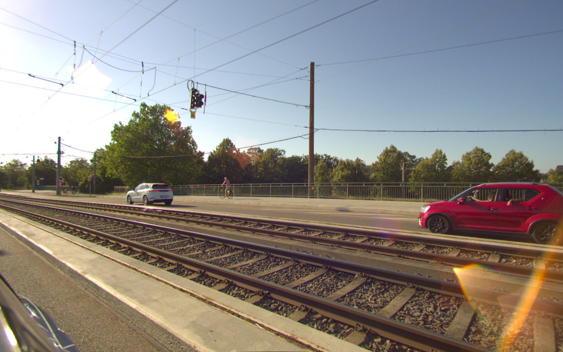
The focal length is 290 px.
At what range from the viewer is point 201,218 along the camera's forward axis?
1214 cm

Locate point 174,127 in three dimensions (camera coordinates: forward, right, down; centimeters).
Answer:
(4668, -1638, -733)

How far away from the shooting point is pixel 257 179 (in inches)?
2471

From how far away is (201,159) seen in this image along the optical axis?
6444cm

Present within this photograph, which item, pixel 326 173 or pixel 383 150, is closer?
pixel 326 173

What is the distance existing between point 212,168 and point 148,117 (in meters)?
17.8

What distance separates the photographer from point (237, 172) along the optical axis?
63895mm

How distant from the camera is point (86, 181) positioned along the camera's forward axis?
6427 cm

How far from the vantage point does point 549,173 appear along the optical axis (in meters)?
67.5

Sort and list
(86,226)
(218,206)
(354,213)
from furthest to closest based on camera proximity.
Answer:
1. (218,206)
2. (354,213)
3. (86,226)

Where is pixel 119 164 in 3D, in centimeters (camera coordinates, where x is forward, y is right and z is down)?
(4356, -2350, -155)

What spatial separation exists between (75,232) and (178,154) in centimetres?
3780

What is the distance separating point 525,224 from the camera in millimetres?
7394

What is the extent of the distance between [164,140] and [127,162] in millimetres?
6158

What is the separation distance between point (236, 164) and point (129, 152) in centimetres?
2296

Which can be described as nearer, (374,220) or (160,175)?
(374,220)

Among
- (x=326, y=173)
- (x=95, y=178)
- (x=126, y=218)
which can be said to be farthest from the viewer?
(x=95, y=178)

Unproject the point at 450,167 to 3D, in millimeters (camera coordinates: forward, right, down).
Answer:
(63645, 37679, -1605)

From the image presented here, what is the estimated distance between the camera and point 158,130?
45304mm

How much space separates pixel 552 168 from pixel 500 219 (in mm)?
81118

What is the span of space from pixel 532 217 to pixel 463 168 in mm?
66867

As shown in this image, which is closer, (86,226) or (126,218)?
(86,226)

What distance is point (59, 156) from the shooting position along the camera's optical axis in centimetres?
5418
